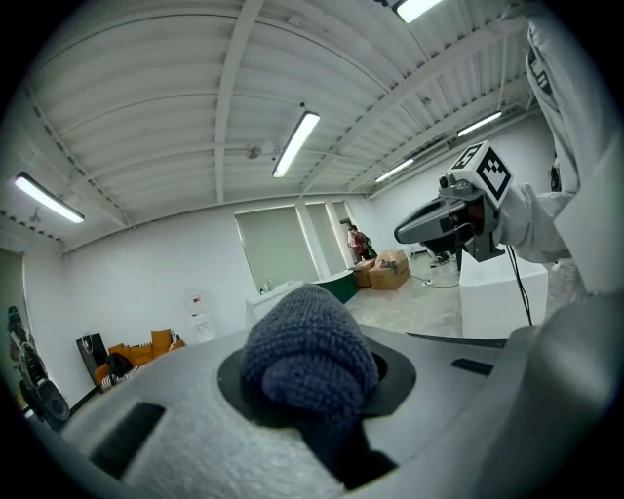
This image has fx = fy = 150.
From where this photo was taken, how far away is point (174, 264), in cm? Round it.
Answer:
204 cm.
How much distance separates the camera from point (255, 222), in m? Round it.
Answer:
3.09 m.
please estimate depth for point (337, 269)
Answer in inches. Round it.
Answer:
157 in.
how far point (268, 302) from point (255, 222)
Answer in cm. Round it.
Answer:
174 cm.
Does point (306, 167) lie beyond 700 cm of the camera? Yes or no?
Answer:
No.
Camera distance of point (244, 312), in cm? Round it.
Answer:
251 cm.
